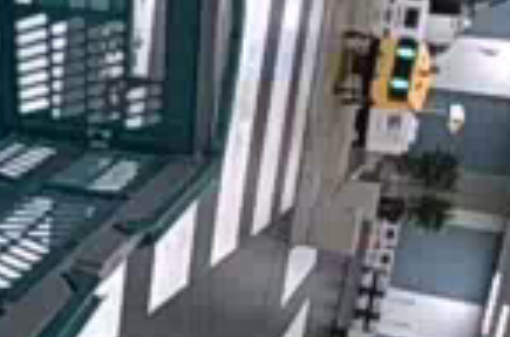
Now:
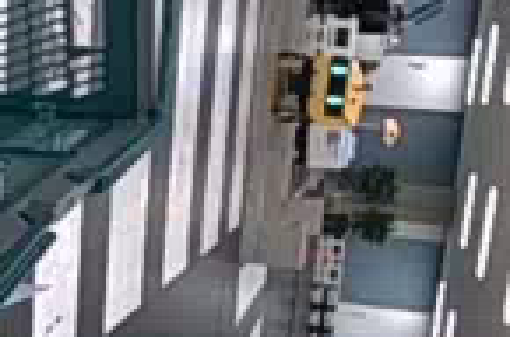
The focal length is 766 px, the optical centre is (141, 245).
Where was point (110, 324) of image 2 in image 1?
[156, 303]
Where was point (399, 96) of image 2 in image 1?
[467, 80]
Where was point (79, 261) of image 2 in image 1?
hidden
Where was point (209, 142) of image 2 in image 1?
[267, 122]
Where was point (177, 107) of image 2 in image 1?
[237, 86]
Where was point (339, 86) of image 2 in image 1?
[405, 69]
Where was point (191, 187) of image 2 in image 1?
[246, 167]
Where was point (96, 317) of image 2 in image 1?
[142, 298]
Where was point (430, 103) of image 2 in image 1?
[500, 89]
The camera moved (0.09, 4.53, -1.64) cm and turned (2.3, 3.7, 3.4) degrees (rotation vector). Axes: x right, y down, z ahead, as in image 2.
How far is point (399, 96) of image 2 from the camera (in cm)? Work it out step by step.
Same point in image 1: (467, 80)
Lens distortion: small
Corrected for the turn = (467, 80) rotated by (-2.3, -3.7, -3.4) degrees = (399, 99)
Shift in y = 99 - 96 = 3 px, too small to triangulate
Depth ≈ 1291.1 cm
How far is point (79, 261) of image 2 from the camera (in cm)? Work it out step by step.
Same point in image 1: hidden, so can't triangulate
Depth ≈ 292.2 cm
